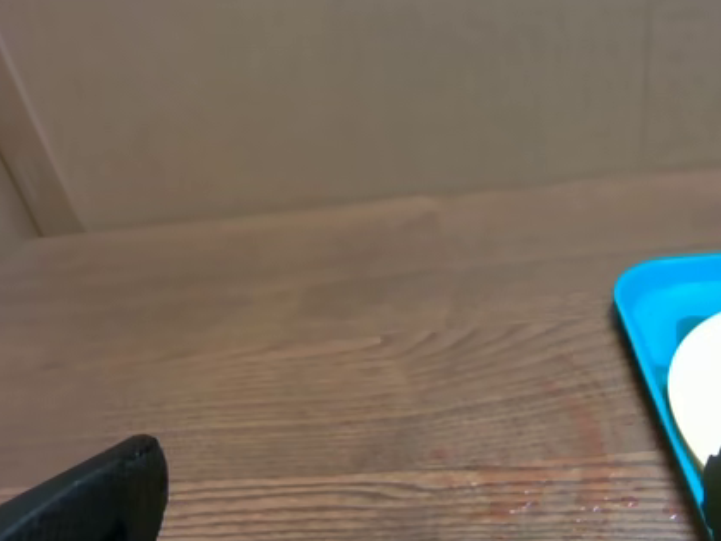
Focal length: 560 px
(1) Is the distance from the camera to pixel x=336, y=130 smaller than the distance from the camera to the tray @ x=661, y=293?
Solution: nope
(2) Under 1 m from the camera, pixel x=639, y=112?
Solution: yep
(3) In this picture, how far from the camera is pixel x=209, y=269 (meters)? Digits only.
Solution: 0.564
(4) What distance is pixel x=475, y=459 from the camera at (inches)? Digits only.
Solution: 11.7
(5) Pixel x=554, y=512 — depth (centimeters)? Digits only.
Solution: 25.9
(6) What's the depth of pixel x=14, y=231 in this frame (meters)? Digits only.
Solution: 0.733
